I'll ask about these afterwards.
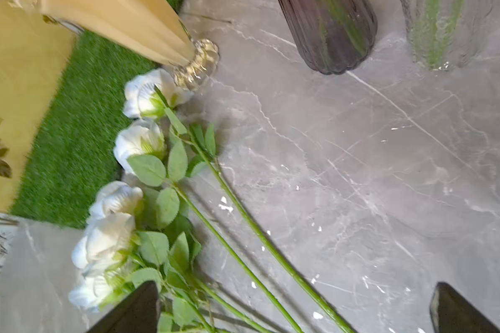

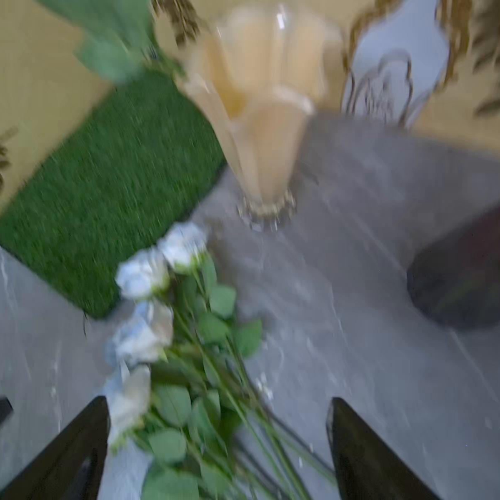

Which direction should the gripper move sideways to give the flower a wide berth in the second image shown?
right
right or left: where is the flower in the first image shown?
left
